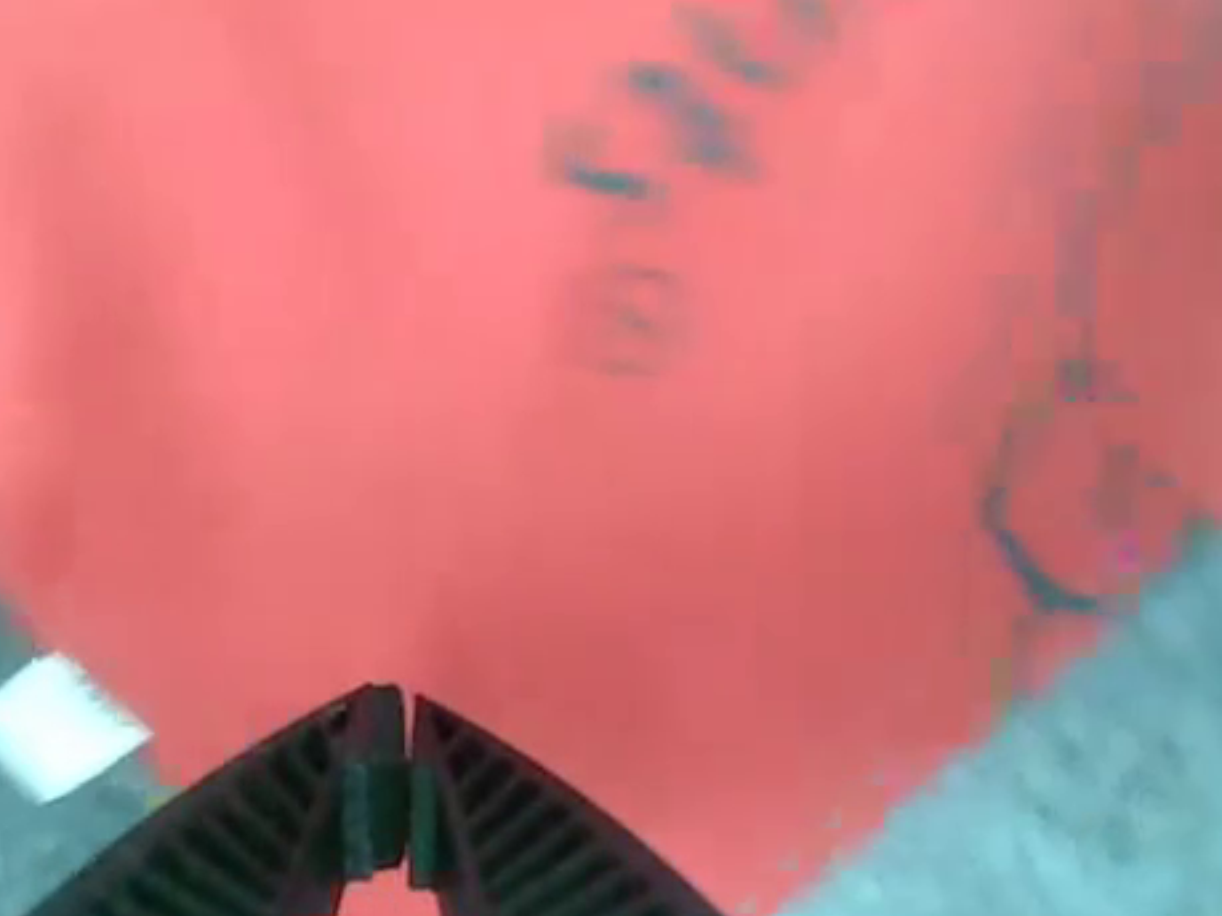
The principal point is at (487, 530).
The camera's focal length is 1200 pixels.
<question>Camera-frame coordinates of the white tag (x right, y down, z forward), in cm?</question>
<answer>(-5.9, 2.6, 16.5)</answer>
